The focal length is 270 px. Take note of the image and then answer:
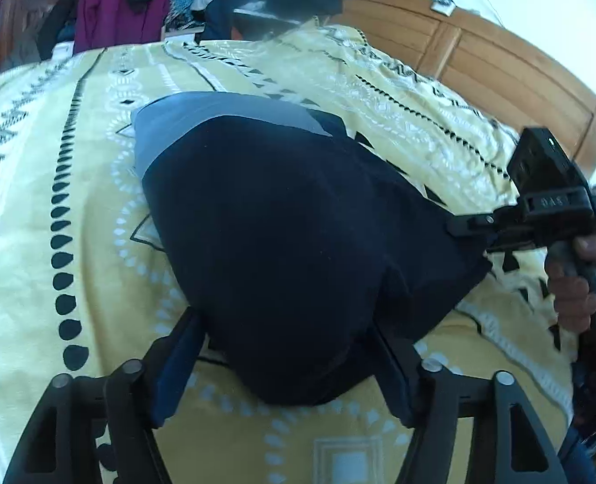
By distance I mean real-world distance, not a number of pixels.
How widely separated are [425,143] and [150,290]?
0.56 m

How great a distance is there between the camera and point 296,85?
55.7 centimetres

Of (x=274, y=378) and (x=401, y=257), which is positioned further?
(x=401, y=257)

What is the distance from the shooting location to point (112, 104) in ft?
1.00

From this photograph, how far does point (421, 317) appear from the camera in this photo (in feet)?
0.52

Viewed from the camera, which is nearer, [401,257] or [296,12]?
[401,257]

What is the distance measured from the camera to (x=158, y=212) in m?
0.17

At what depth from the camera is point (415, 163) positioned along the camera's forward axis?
1.348ft

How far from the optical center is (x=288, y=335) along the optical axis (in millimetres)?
107

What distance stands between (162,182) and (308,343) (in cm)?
14.7

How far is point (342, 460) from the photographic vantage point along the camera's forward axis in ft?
0.34

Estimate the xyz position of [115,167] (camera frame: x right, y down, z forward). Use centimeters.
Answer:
(-17.4, -7.2, 21.2)

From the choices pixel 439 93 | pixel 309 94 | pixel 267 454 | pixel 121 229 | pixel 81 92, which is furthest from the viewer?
pixel 439 93

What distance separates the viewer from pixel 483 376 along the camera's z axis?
0.15m

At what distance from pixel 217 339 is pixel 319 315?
5.2 cm

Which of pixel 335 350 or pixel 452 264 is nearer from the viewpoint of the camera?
pixel 335 350

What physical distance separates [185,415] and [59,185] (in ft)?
0.73

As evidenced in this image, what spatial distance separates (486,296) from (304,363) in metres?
0.22

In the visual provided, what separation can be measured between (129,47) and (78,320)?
1131 mm

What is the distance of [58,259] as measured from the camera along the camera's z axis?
0.422 ft

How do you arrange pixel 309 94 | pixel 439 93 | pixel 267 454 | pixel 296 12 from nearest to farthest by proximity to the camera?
pixel 267 454 < pixel 309 94 < pixel 439 93 < pixel 296 12

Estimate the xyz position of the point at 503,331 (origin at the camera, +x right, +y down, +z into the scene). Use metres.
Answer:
(0.195, 0.084, 0.193)

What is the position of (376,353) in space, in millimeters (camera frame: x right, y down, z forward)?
(30, 42, 95)
